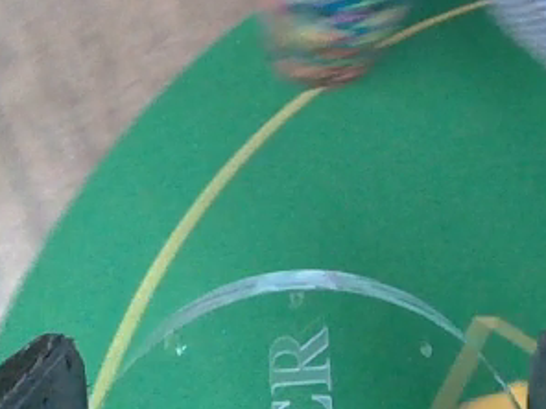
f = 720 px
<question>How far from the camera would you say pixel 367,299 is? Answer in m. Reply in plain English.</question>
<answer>The depth is 0.232 m.</answer>
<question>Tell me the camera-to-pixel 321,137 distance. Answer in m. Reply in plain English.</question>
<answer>It's 0.244 m away.</answer>
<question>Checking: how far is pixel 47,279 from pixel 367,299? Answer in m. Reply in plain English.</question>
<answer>The distance is about 0.101 m.</answer>
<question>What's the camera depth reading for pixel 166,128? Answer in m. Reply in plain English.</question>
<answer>About 0.243 m.</answer>
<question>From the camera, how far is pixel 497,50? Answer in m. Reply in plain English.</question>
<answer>Looks like 0.253 m.</answer>
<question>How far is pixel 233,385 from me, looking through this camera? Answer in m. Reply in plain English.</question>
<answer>The camera is 0.220 m from pixel 233,385.</answer>
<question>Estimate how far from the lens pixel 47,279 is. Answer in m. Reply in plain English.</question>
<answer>I'd estimate 0.232 m.</answer>
